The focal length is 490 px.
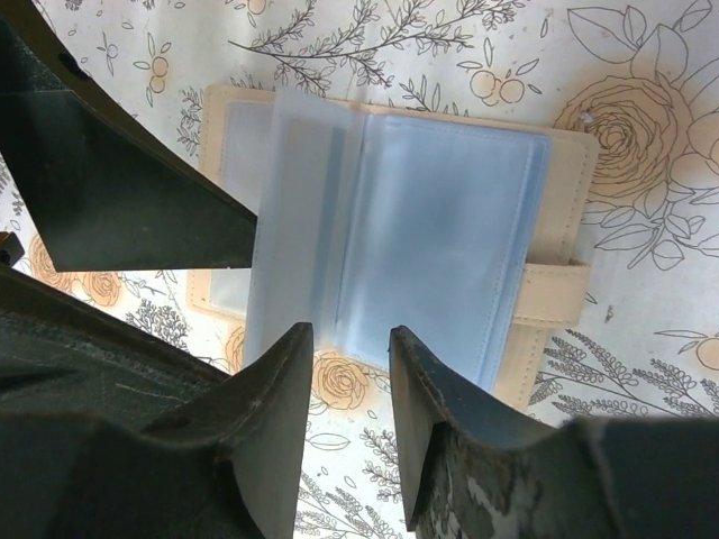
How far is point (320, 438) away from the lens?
0.728 feet

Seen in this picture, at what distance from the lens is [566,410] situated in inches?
7.03

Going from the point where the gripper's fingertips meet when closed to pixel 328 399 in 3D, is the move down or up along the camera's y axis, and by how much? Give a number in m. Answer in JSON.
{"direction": "down", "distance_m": 0.038}

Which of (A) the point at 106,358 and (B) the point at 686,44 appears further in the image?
(B) the point at 686,44

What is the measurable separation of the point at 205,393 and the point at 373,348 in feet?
0.389

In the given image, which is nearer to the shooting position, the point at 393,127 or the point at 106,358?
the point at 106,358

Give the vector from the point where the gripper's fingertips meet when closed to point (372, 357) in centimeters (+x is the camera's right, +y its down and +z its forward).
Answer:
(0.9, 1.7, 5.5)

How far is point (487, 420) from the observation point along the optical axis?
0.076m

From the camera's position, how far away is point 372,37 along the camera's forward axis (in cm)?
18.5

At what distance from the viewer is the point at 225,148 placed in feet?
0.715

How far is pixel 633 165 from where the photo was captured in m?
0.159

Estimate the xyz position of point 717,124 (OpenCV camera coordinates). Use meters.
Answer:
(0.109, -0.044, 0.149)

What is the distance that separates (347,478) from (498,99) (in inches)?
6.74

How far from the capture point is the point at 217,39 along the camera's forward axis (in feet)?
0.694

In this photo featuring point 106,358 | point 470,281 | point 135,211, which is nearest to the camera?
point 106,358

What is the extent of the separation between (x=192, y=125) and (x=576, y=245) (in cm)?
17.2

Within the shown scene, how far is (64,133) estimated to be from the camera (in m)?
0.134

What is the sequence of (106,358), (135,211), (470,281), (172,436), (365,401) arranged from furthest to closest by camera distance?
(365,401), (470,281), (135,211), (106,358), (172,436)

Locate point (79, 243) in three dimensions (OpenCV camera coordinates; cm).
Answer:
(-9.0, -0.8, 15.4)

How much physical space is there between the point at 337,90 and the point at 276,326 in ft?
0.321

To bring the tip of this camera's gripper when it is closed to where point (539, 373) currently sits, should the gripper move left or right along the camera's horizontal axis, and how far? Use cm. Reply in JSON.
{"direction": "right", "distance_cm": 7.0}

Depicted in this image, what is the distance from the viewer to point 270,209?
0.497 ft

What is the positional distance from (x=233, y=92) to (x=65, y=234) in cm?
9.7

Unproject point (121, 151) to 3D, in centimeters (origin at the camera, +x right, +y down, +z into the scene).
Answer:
(-6.8, -3.4, 13.7)

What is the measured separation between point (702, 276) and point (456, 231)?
0.079m

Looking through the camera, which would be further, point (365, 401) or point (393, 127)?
point (365, 401)

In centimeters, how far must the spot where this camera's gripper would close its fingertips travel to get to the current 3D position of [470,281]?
5.4
